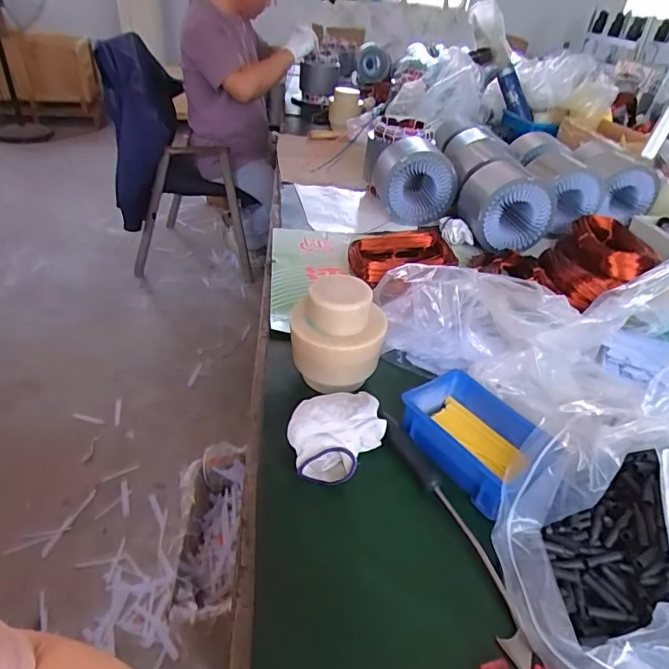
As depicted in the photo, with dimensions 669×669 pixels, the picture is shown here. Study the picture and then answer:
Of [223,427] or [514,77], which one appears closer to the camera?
[223,427]

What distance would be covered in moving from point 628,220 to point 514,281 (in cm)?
64.8

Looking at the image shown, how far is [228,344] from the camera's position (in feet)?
6.522

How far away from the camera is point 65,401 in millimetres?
1615

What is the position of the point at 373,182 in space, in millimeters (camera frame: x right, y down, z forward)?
(102, -391, 1221)

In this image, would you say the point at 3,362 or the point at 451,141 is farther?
the point at 3,362

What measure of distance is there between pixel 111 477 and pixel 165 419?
249 mm

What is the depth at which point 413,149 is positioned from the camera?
1.064 m

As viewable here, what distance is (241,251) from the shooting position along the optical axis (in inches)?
99.82

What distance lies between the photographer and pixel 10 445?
4.995 feet

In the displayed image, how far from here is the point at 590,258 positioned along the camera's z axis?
974 mm

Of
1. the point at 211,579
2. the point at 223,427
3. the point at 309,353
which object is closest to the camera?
the point at 309,353

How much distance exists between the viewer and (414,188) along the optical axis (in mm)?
1074

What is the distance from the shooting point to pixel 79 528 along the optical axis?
4.167ft

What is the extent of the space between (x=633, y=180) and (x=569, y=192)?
0.186 meters

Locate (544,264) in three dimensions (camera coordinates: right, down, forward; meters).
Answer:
(0.408, -0.136, 0.918)

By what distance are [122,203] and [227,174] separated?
581 millimetres

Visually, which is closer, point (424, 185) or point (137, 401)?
point (424, 185)

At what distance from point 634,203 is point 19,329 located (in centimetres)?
199.3

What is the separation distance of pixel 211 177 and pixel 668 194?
5.615 ft

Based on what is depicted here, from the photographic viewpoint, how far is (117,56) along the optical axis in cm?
185.1

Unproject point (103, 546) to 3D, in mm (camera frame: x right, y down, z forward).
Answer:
(-613, 563, 1257)

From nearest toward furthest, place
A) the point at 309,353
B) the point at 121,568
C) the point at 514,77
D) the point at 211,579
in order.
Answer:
the point at 309,353, the point at 211,579, the point at 121,568, the point at 514,77
